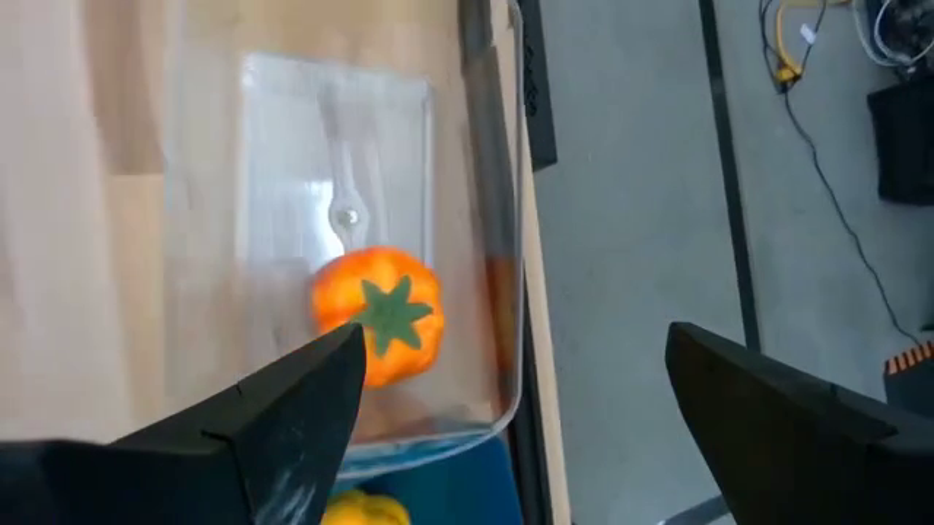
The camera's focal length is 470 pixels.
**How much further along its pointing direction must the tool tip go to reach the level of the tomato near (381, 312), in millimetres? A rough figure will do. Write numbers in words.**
one hundred thirty-one millimetres

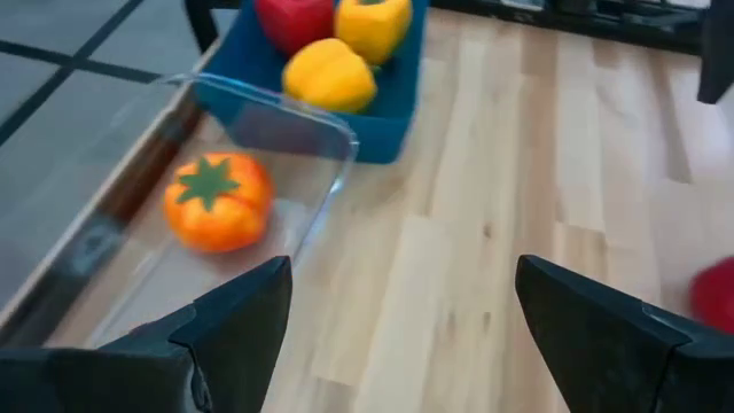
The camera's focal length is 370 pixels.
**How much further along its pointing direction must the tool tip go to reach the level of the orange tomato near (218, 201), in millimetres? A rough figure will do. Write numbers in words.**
one hundred forty-seven millimetres

